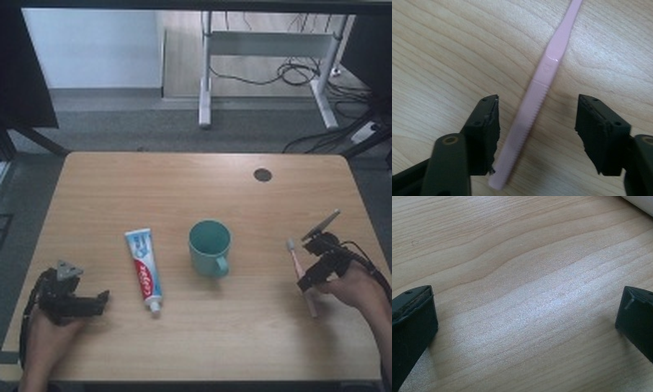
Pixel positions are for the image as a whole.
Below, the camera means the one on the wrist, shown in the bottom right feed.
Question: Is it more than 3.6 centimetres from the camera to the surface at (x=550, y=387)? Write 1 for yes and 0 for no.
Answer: 1

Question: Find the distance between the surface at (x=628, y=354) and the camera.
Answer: About 9.7 centimetres.

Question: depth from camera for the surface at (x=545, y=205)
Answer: About 13.3 centimetres.

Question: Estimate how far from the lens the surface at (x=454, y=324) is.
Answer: About 9.7 centimetres.

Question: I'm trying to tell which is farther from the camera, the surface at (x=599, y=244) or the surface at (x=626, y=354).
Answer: The surface at (x=599, y=244).

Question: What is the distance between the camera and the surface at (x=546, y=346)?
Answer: About 9.6 centimetres.

